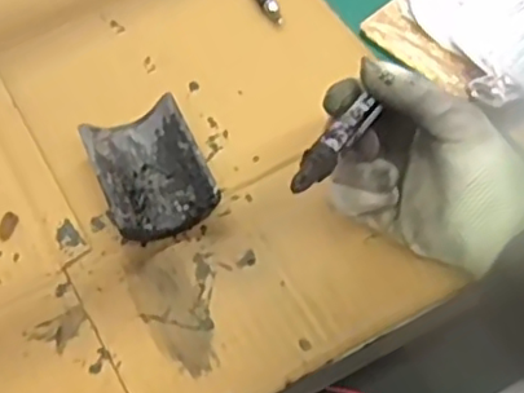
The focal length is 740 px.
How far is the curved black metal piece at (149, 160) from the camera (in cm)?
46.2
